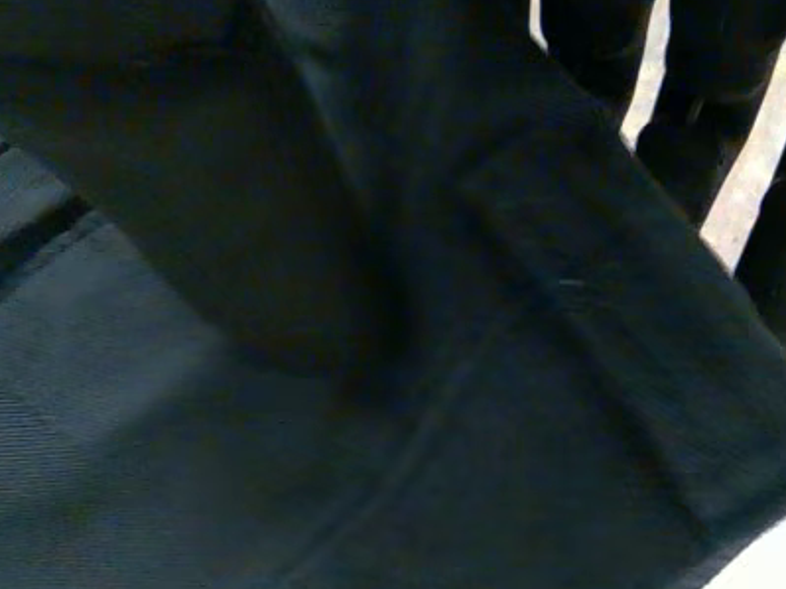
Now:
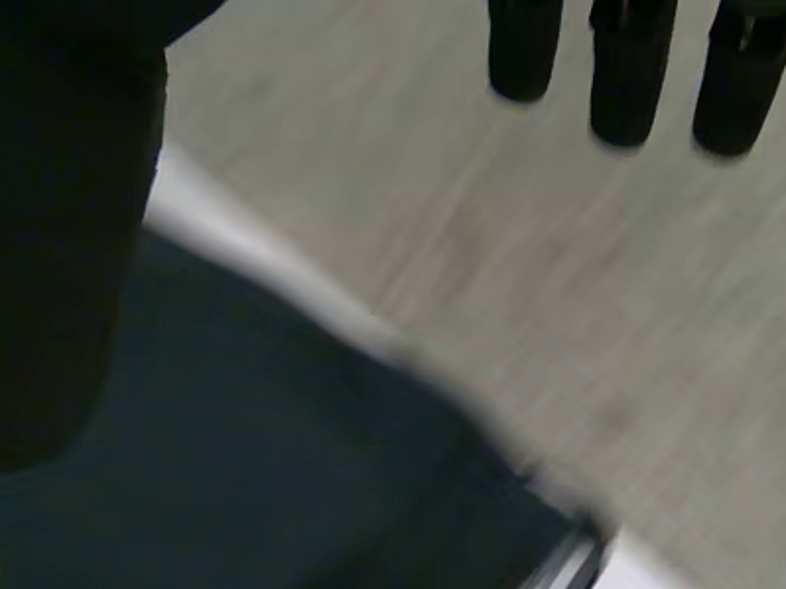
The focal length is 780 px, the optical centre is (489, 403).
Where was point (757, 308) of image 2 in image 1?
out of view
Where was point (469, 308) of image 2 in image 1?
out of view
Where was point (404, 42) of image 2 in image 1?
[770, 115]
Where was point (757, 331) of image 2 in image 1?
out of view
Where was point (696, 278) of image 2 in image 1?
out of view
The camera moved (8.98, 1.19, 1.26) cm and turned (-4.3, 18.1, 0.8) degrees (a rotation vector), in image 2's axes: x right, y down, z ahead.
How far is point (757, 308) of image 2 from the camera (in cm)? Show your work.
Match in image 1: out of view, so can't triangulate
Depth ≈ 54.5 cm
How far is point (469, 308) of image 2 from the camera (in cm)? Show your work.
Match in image 1: out of view, so can't triangulate
Depth ≈ 64.2 cm
